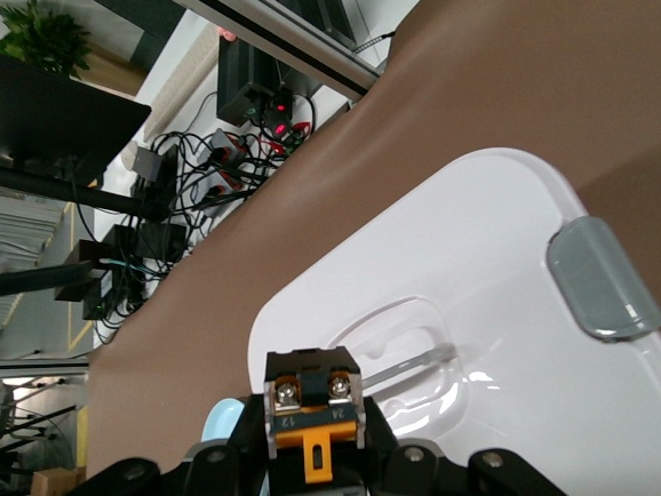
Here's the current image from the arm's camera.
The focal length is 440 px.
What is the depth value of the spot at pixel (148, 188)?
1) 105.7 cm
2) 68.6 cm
1)
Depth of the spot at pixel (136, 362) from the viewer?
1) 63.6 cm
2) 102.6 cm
2)
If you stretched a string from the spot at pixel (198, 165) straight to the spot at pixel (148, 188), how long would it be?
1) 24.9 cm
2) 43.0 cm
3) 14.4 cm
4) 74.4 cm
1)
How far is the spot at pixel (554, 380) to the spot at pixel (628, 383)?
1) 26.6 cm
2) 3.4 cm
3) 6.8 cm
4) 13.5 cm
2)
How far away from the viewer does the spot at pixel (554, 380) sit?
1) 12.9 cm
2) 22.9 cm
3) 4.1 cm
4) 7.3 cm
2)
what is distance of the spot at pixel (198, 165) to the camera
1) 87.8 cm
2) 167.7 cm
1)
